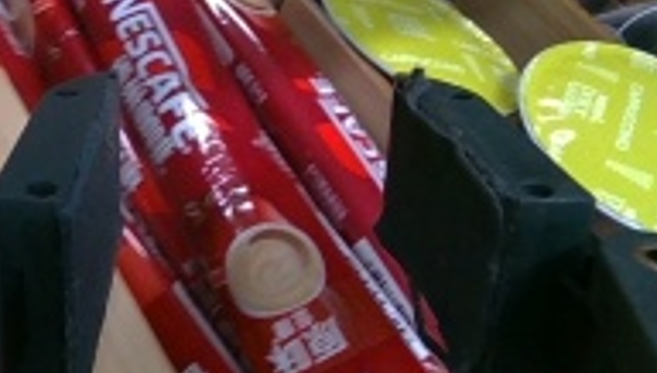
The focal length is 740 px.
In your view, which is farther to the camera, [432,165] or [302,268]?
[302,268]

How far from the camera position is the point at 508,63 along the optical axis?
18.7 centimetres

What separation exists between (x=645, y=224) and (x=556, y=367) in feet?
0.25

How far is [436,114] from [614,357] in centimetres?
3.3

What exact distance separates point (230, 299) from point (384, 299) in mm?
29

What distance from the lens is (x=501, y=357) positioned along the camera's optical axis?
0.272 ft

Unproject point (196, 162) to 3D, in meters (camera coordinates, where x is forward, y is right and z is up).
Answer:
(0.121, -0.022, 0.004)

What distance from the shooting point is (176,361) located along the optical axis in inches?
4.58

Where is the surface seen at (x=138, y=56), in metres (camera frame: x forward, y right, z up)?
(0.129, -0.034, 0.023)

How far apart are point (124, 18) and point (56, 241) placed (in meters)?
0.08

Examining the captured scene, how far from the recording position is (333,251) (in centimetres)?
12.0

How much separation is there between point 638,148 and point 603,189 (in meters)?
0.01

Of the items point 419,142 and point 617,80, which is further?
point 617,80

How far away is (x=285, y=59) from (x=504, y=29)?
3.14 inches

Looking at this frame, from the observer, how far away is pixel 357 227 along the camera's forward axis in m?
0.14

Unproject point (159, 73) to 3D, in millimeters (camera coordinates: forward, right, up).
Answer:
(127, -30, 20)

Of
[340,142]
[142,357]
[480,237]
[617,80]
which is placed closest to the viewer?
[480,237]

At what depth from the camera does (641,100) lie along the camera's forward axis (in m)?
0.17

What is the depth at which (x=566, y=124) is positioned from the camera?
0.523ft

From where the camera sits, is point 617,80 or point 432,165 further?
point 617,80

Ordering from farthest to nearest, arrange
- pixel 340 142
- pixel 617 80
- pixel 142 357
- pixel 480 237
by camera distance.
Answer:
pixel 617 80
pixel 340 142
pixel 142 357
pixel 480 237

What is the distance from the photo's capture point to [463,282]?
0.08m

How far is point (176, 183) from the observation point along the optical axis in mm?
121
